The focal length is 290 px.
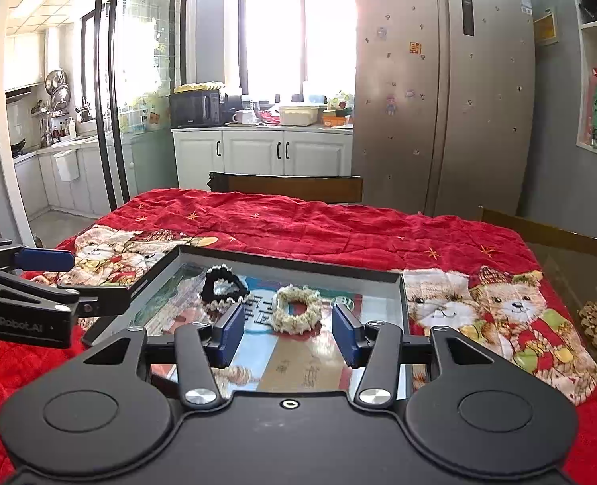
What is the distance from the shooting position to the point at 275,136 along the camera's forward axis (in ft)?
5.95

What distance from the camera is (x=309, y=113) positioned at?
183.7 centimetres

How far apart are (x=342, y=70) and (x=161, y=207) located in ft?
5.96

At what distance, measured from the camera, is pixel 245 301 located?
0.35 metres

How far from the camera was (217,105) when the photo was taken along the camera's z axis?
183.0 centimetres

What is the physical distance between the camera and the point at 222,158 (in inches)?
77.76

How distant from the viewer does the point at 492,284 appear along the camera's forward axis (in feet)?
1.26

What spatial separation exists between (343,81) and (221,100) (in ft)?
2.87

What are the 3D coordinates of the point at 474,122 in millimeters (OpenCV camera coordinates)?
(824, -552, 1126)

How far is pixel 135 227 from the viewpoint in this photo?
55.1cm

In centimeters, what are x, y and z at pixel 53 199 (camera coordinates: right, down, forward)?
(-288.0, -50.0, 258.7)

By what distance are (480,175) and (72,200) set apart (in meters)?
3.47

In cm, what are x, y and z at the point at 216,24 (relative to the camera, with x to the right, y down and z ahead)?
(-65.5, -176.9, 187.2)

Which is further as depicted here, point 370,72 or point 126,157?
point 126,157

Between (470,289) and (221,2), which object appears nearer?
(470,289)

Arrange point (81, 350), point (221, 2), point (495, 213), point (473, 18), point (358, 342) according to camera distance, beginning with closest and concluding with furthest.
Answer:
point (358, 342)
point (81, 350)
point (495, 213)
point (473, 18)
point (221, 2)

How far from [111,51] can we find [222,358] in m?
2.08

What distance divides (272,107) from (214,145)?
0.52m

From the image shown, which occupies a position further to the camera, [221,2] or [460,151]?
[221,2]

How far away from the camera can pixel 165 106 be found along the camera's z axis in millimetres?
2006

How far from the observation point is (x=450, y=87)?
3.583 ft

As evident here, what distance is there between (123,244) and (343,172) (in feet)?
4.88

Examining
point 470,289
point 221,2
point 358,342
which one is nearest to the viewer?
point 358,342
